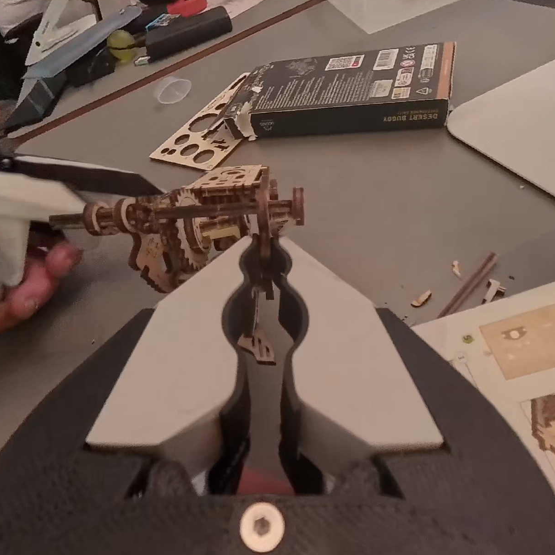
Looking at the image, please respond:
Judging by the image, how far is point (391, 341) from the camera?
3.40 inches

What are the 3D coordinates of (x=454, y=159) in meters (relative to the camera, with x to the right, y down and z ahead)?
(0.122, -0.081, 0.257)

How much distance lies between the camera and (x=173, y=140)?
1.221ft

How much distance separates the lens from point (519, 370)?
14.5cm

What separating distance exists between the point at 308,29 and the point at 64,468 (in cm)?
54.4

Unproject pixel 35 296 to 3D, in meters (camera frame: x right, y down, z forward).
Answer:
(-0.153, 0.012, 0.228)

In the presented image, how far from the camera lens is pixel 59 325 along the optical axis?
0.254 metres

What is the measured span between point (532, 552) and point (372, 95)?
0.296m

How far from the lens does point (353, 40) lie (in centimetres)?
41.6

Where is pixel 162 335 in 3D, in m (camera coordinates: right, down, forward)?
(-0.027, 0.013, 0.085)

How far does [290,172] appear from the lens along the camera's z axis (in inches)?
11.61

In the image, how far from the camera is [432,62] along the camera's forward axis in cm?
29.6

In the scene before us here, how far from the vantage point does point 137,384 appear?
73 mm

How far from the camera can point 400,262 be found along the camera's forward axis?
0.707ft

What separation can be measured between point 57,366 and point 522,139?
33.7 cm

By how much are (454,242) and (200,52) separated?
0.475 metres
